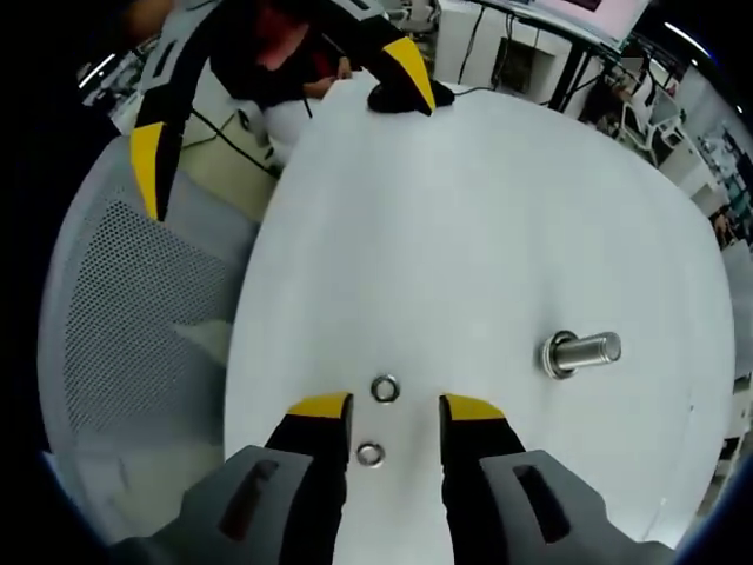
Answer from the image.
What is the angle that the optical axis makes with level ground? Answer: ~70 degrees.
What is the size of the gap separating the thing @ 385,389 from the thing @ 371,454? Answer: ~1.1 in.
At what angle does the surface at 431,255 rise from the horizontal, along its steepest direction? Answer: ~0 degrees.
